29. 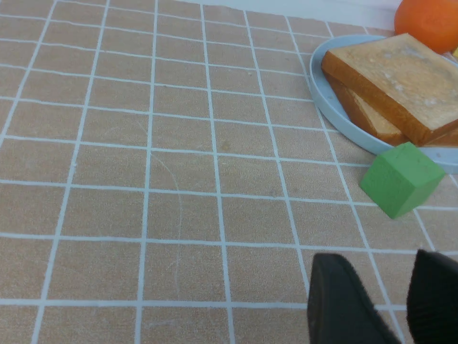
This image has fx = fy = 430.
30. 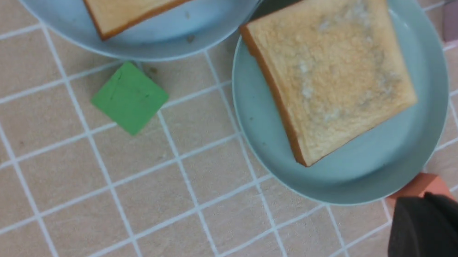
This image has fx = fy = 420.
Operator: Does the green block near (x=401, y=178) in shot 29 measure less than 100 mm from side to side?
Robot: yep
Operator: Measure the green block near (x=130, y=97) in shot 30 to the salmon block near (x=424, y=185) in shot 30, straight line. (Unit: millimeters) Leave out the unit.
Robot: 229
